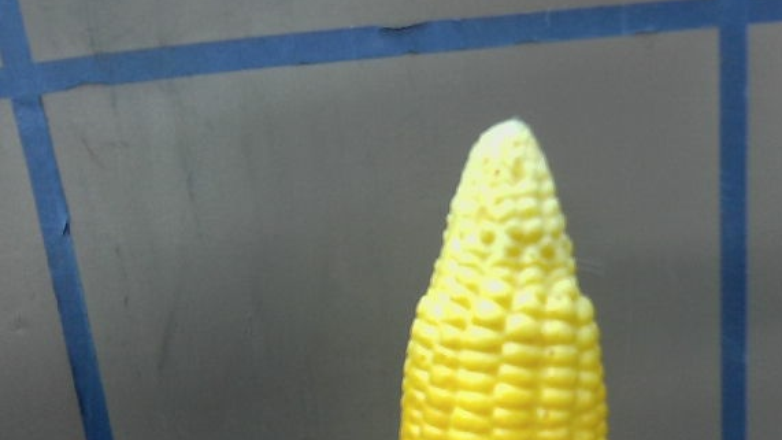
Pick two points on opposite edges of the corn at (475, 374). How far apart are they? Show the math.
Real size ≈ 4.1 cm
Opposite edges: (403, 374), (604, 374)
Size in pixels = 604 − 403 = 201 px
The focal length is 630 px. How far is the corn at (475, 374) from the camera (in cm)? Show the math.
Distance from the camera = focal length × real size / size in pixels = 630 × 4.1 / 201 = 12.9 cm
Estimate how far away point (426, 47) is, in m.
0.212
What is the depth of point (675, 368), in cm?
23.6
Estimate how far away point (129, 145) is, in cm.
21.6
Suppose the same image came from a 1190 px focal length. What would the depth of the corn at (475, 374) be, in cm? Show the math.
Distance from the camera = focal length × real size / size in pixels = 1190 × 4.1 / 201 = 24.3 cm
